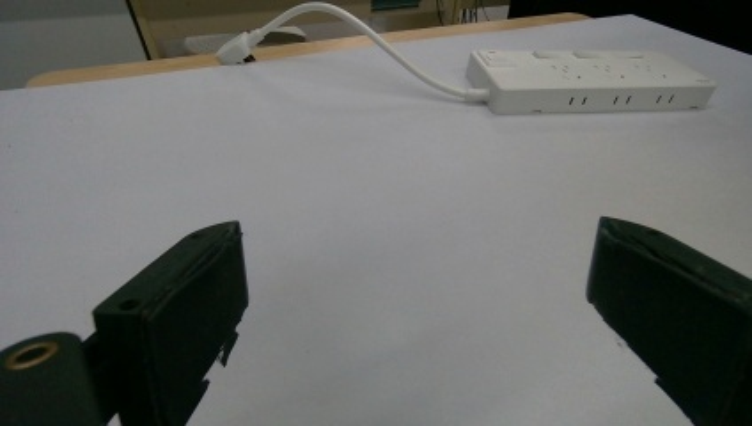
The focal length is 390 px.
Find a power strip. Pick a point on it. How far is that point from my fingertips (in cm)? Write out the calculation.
Where the fingertips would meet: pixel (410, 235), depth ≈ 11.2 cm
Power strip: pixel (552, 80), depth ≈ 33.8 cm
Ahead = object depth - fingertip depth = 33.8 - 11.2 = 22.6 cm
Right of the fingertips ≈ 14.7 cm
Down from the fingertips ≈ -12.3 cm
Distance = sqrt(ahead^2 + right^2 + down^2) = sqrt(22.6^2 + 14.7^2 + (-12.3)^2) = 29.6 cm
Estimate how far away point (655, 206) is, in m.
0.25
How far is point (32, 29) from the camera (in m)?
1.05
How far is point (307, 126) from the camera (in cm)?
30.6
